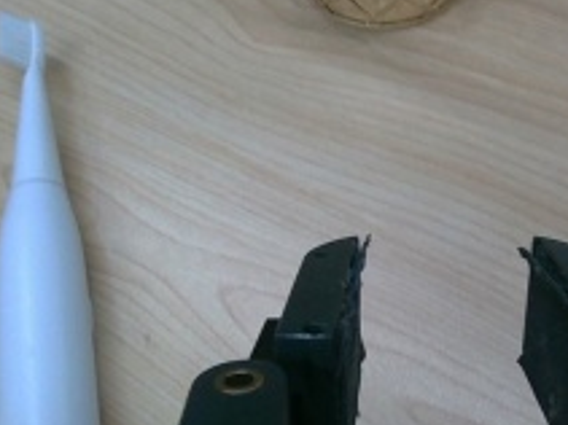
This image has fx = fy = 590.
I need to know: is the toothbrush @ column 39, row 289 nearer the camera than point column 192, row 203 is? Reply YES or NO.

YES

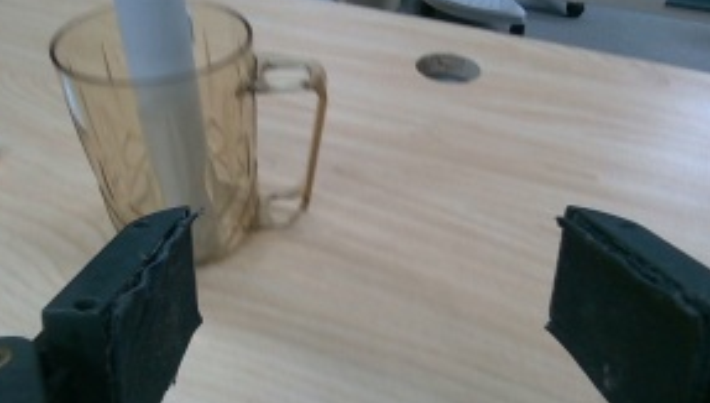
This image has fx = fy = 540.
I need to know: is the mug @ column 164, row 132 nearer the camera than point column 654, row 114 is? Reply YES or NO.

YES

